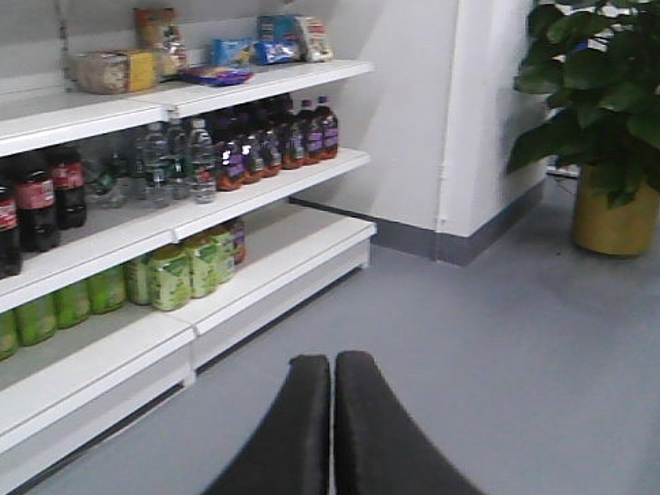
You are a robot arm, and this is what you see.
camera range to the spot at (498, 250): 2.63 m
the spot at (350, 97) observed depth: 2.56 m
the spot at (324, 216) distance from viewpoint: 2.46 m
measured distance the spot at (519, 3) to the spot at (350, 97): 0.68 m
